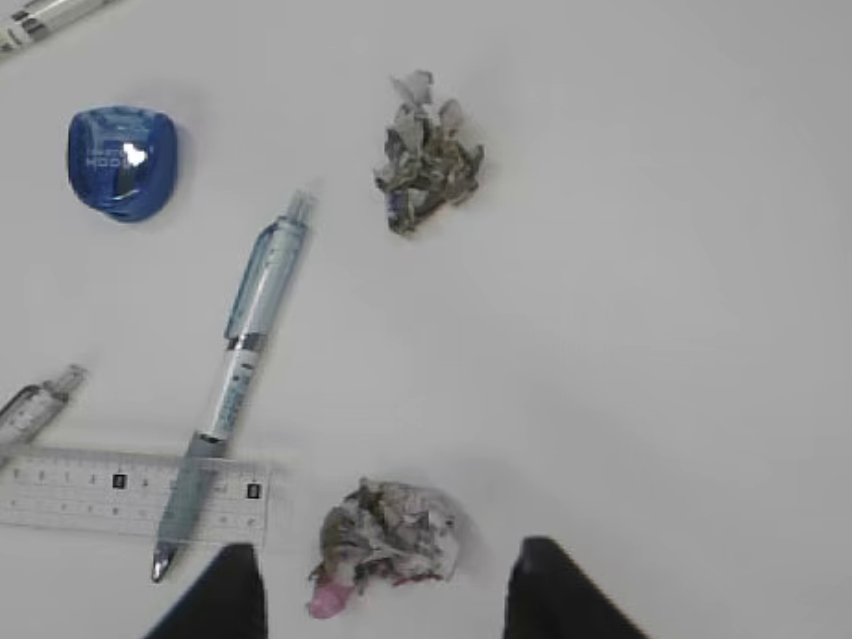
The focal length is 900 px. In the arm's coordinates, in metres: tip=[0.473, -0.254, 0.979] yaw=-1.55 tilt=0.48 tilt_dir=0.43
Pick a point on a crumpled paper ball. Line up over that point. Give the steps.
Crumpled paper ball: pixel (389, 527)
Going straight down, the gripper lands at: (481, 455)
Error right in the picture ≈ -0.029 m
Error up in the picture ≈ -0.023 m
Picture right, in the arm's axes = (cos(yaw), sin(yaw)) = (cos(-1.55), sin(-1.55)) = (0.021, -1.000)
Picture up, in the arm's axes = (-sin(yaw), cos(yaw)) = (1.000, 0.021)
Move = error right × picture right + error up × picture up = -0.029 × (0.021, -1.000) + (-0.023) × (1.000, 0.021) = (-0.024, 0.029) m
New position = tip + move = (0.473, -0.254) + (-0.024, 0.029) = (0.449, -0.225) m
Distance to move = √((-0.024)² + 0.029²) = 0.038 m
Lined up before moving (within 0.02 m)? 0.038 ≥ 0.02, so no
